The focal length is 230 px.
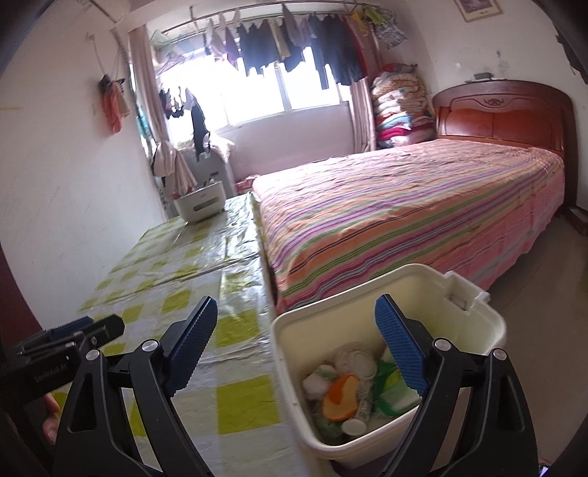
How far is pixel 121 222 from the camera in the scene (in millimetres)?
964

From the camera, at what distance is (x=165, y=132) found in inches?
59.68

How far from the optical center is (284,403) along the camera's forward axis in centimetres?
15.0

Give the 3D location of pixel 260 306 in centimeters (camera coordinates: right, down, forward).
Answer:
(-4.6, 8.6, 28.2)

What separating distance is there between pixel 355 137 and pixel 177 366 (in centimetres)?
313.0

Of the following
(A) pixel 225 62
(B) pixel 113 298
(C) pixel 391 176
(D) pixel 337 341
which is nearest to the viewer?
(D) pixel 337 341

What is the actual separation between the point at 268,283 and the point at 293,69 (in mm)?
2555

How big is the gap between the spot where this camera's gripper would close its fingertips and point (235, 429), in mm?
128

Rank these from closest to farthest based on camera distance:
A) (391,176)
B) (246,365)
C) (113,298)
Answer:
(246,365)
(113,298)
(391,176)

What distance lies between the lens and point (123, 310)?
0.34 meters

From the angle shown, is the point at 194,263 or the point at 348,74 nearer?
the point at 194,263

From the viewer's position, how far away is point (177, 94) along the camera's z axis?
147.4cm

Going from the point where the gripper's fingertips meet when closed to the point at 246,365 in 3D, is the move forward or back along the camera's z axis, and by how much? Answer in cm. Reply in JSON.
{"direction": "forward", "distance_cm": 6.7}

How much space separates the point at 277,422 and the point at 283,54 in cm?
253.8

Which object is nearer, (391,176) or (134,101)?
(391,176)

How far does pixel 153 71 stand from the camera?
1256 mm

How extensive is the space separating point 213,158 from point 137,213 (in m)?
1.04

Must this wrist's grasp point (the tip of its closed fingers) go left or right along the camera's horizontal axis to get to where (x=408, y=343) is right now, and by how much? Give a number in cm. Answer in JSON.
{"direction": "right", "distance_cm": 4.2}

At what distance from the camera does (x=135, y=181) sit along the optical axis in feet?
3.93

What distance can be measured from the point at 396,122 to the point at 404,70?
2.406 feet

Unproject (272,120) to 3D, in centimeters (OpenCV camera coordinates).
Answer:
(-29.2, -148.8, 252.5)

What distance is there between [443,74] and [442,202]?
234.2cm

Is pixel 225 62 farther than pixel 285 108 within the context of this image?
No

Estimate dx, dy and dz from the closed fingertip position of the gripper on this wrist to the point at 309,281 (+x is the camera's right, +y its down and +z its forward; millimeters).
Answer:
(23, 34, 248)

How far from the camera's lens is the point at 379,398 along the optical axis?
204mm

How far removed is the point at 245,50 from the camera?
1711mm

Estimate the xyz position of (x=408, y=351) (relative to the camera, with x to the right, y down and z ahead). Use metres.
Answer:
(0.043, 0.042, 0.071)
